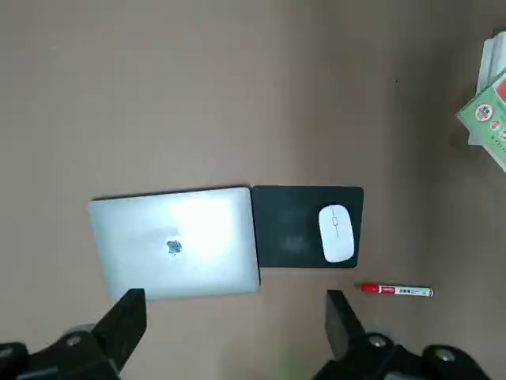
Can you estimate how long the laptop @ [179, 245] is? Tell me briefly.
Looks like 30.7 centimeters.
Say the depth of the laptop @ [179, 245]. Tell me briefly.
58.9 centimeters, roughly.
